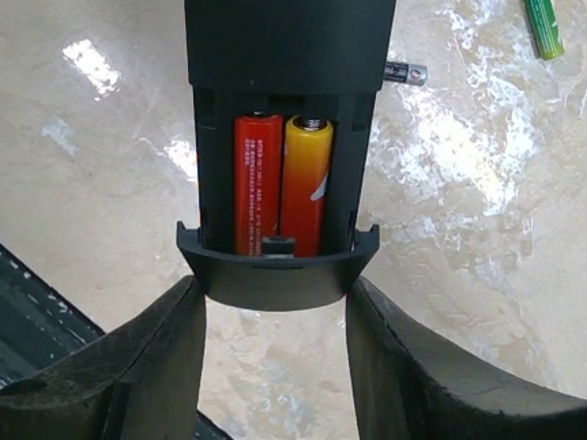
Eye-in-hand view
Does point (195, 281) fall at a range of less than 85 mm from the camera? No
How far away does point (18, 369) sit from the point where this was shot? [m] 0.302 m
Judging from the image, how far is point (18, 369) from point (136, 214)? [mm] 118 mm
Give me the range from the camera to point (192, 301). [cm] 12.2 cm
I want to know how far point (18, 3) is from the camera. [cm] 25.1 cm
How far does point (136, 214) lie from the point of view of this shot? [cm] 28.4 cm
